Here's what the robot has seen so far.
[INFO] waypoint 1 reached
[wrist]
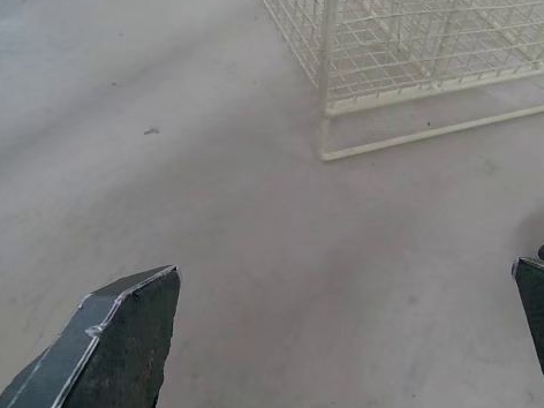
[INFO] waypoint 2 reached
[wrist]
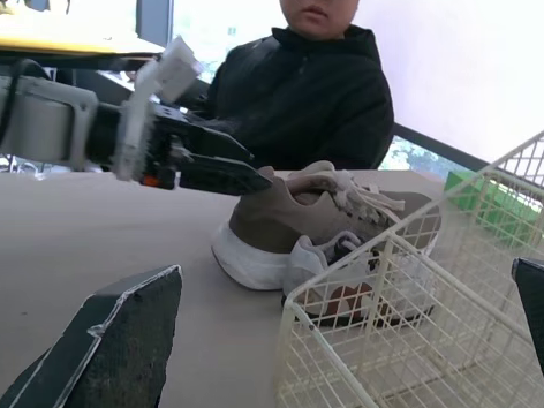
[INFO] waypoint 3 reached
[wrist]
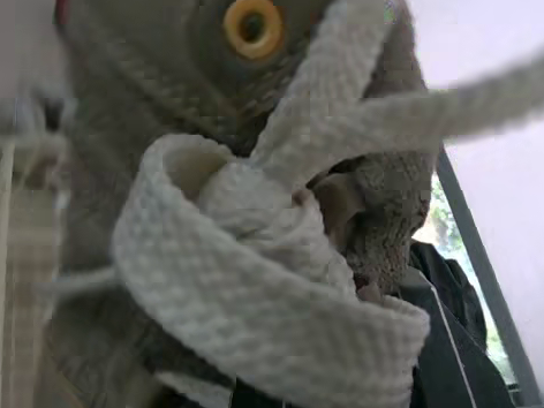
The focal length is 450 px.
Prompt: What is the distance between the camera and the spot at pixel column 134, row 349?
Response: 8.9 centimeters from the camera.

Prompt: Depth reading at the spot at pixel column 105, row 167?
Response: That's 8.9 centimeters.

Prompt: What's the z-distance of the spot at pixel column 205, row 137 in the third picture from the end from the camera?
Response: Depth: 23.9 centimeters.

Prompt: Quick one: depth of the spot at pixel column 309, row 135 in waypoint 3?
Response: Estimated at 6.2 centimeters.

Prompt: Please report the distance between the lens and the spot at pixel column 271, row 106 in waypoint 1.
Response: The camera is 25.5 centimeters from the spot at pixel column 271, row 106 in waypoint 1.

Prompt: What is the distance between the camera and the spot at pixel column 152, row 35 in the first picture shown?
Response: 30.2 centimeters or so.

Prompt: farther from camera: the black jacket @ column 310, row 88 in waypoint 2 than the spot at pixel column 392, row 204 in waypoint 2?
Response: yes

